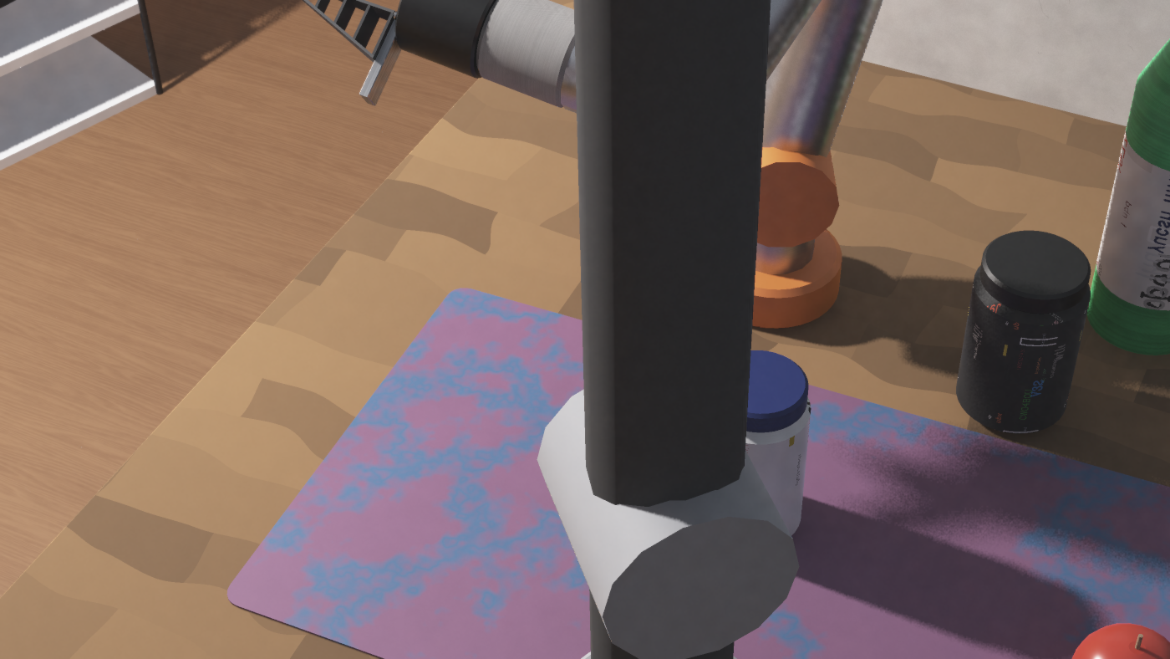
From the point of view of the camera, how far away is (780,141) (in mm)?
1183

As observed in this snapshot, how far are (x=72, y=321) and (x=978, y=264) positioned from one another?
4.322 ft

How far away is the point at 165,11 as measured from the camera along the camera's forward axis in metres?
2.787

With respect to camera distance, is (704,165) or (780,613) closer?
(704,165)

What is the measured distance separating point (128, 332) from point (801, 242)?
1247mm

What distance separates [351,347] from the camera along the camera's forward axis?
4.128 feet

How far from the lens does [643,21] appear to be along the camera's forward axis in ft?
2.141

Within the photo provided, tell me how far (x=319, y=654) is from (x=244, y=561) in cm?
8.8

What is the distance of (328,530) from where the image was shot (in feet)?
3.720

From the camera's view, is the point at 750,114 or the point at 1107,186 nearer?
the point at 750,114

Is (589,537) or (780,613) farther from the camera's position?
(780,613)

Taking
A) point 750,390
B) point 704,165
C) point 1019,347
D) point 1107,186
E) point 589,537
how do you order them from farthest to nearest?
point 1107,186 → point 1019,347 → point 750,390 → point 589,537 → point 704,165

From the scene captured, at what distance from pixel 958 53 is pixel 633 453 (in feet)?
2.497

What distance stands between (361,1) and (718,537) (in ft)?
1.447

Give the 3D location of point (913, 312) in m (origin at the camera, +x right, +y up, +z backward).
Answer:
(0.226, 0.012, -1.276)

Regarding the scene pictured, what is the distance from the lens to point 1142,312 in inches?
47.99

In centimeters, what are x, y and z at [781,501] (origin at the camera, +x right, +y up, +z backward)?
(11.5, -10.0, -108.6)

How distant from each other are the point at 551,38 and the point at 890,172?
16.70 inches

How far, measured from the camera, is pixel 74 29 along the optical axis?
248.0 centimetres

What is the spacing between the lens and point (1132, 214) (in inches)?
46.49

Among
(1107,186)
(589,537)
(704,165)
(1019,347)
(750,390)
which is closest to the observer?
(704,165)

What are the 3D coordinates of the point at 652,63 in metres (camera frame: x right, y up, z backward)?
(0.024, 0.095, -0.663)

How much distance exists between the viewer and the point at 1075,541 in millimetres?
1118
